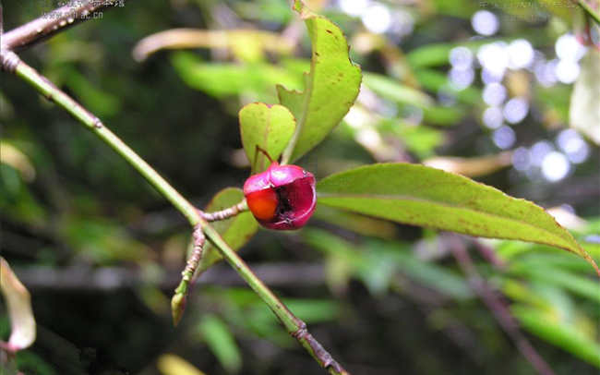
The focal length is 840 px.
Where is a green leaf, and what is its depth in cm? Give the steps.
Pixel: (444, 205)
Edge pixels: (322, 180), (596, 266)
Size in pixels = sqrt((596 - 322)^2 + (266 - 180)^2) = 287 px
Real size: about 4.1 cm
Distance = focal length * real size / size in pixels = 840 * 4.1 / 287 = 12.0 cm
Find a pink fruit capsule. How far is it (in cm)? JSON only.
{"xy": [282, 197], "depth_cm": 11.3}
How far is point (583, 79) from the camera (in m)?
0.157
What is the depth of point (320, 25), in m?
0.110
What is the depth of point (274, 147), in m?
0.121
